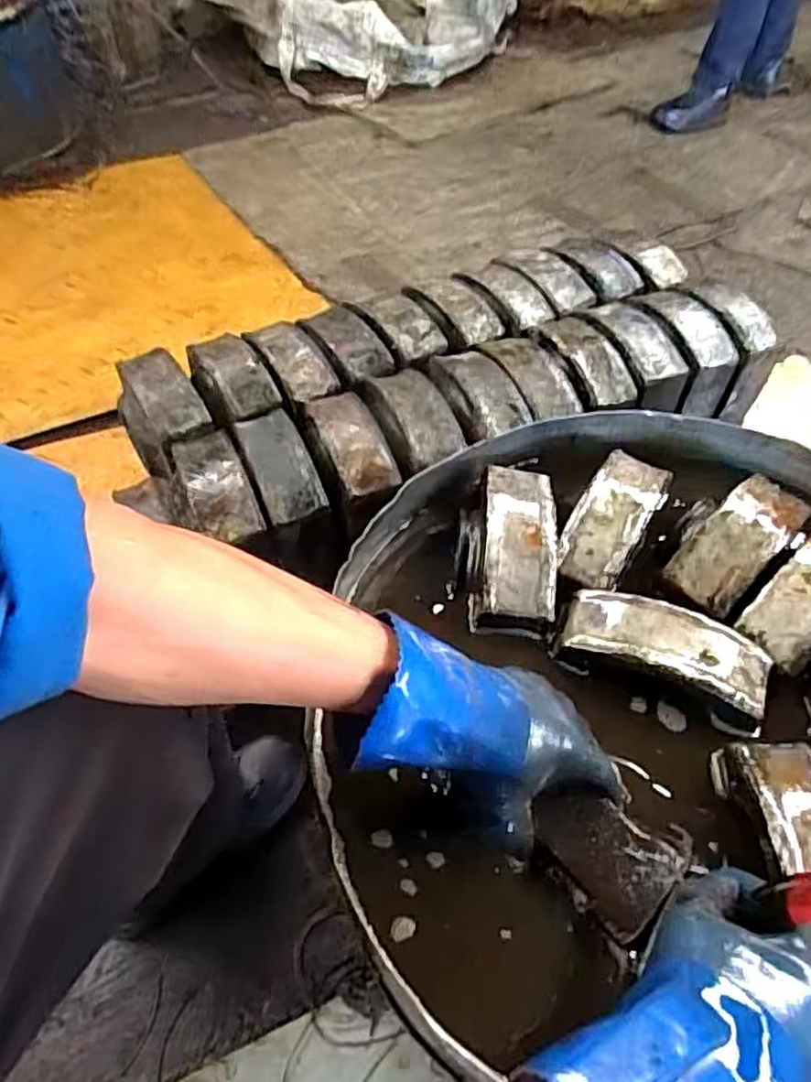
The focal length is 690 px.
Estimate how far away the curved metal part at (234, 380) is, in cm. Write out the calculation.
Edges: (212, 339), (252, 419)
Physical span ≈ 10.5 cm
Span in the image = √((252 − 212)² + (419 − 339)²) = 89 px
Distance from the camera = focal length × physical span ÷ span in the image = 690 × 10.5 ÷ 89 = 81.4 cm
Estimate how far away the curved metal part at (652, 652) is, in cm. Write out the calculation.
Edges: (567, 608), (767, 695)
Physical span ≈ 17.6 cm
Span in the image = √((767 − 567)² + (695 − 608)²) = 218 px
Distance from the camera = focal length × physical span ÷ span in the image = 690 × 17.6 ÷ 218 = 55.7 cm
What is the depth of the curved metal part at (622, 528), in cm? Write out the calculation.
Edges: (645, 462), (576, 583)
Physical span ≈ 12.6 cm
Span in the image = √((645 − 576)² + (583 − 462)²) = 139 px
Distance from the camera = focal length × physical span ÷ span in the image = 690 × 12.6 ÷ 139 = 62.5 cm
